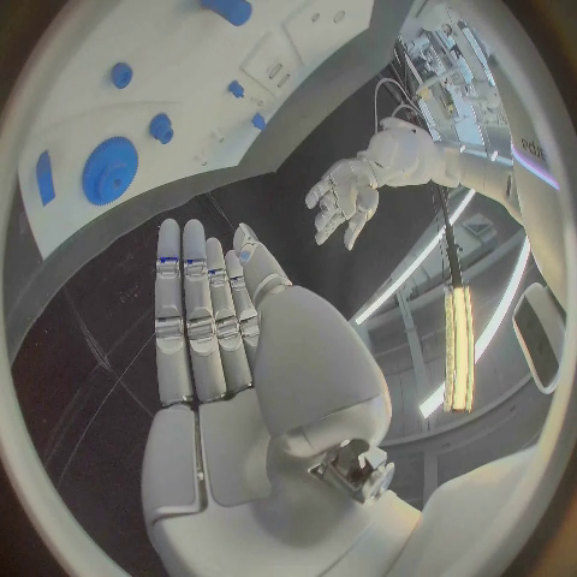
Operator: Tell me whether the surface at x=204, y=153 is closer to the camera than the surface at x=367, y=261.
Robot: Yes.
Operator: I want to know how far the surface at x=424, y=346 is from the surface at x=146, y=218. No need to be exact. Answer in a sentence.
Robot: That's roughly 324cm.
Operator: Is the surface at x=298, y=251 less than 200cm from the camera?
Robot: Yes.
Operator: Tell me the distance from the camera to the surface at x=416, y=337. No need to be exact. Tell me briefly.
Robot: Around 191cm.
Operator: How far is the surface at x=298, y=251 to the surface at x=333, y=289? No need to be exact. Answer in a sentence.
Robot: My estimate is 36cm.
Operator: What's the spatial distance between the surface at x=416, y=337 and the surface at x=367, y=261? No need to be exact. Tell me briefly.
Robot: 174cm
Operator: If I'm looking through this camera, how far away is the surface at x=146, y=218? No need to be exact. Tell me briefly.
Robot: Depth: 21cm.
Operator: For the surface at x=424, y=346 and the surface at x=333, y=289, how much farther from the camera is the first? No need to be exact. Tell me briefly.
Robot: Just about 80cm.
